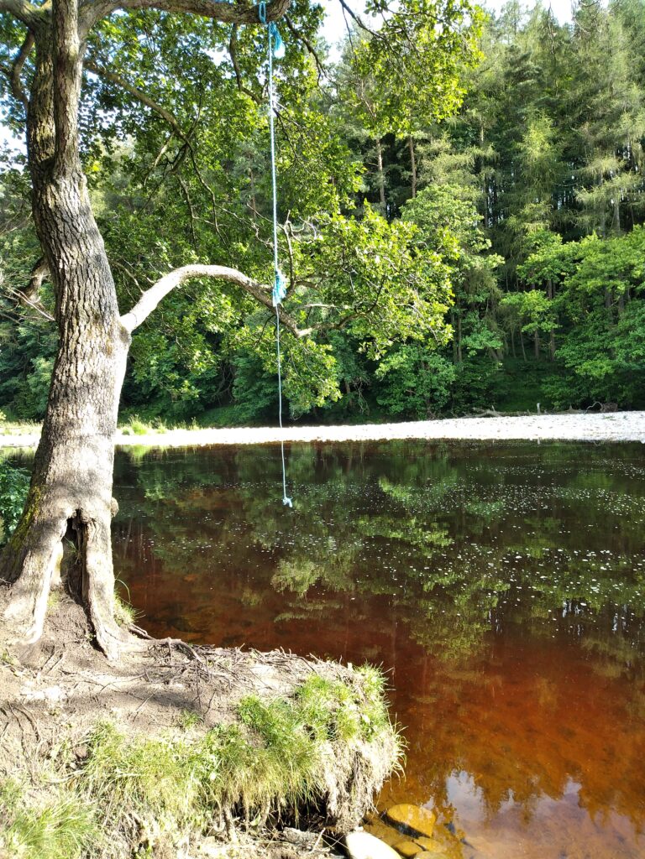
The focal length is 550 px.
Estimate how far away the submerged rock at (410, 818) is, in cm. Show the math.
Opposite edges: (384, 814), (436, 823)
Real span: about 27.5 cm
Apparent span = sqrt((436 - 384)^2 + (823 - 814)^2) = 53 px
Distance = focal length * real span / apparent span = 550 * 27.5 / 53 = 285.4 cm
